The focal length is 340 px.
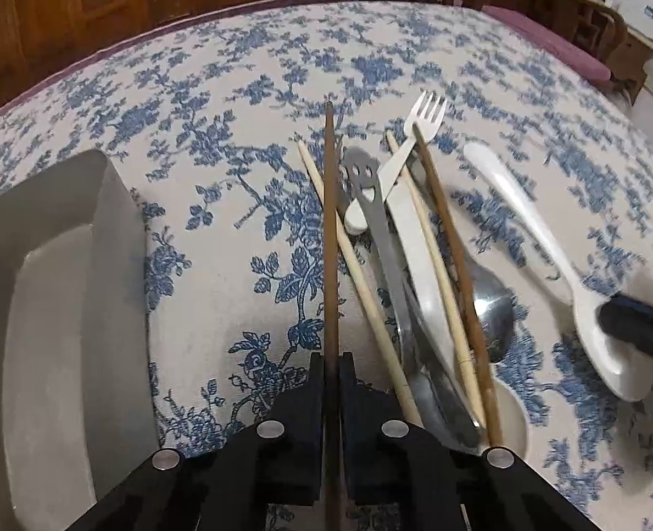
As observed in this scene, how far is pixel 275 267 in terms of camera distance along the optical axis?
16.6 centimetres

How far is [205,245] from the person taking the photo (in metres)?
0.174

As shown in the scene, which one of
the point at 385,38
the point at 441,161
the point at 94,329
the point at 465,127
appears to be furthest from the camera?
the point at 385,38

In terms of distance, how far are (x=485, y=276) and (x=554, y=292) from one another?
0.153 feet

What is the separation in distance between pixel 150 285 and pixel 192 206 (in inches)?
2.18

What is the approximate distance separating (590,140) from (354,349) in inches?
12.45

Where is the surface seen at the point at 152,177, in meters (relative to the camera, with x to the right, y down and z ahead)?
(-0.120, -0.062, 0.207)

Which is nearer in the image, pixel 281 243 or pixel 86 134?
pixel 281 243

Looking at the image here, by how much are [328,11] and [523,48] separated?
1.003ft

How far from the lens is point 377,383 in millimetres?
136

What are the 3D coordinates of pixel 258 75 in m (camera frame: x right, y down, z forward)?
(-0.064, -0.181, 0.281)

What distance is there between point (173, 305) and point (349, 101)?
0.661 ft

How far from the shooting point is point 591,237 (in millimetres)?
179

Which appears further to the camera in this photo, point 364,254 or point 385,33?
point 385,33

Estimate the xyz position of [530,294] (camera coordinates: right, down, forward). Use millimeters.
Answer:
(109, 15, 157)

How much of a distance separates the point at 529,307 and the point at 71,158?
0.260m

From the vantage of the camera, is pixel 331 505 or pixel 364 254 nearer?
pixel 331 505

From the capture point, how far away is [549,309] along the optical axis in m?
0.152

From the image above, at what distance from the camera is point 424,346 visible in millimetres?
128

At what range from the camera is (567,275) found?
0.133m

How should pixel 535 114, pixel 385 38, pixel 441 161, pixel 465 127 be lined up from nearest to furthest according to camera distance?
pixel 441 161
pixel 465 127
pixel 535 114
pixel 385 38

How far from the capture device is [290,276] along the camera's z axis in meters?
0.164

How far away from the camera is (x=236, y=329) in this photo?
0.149 metres
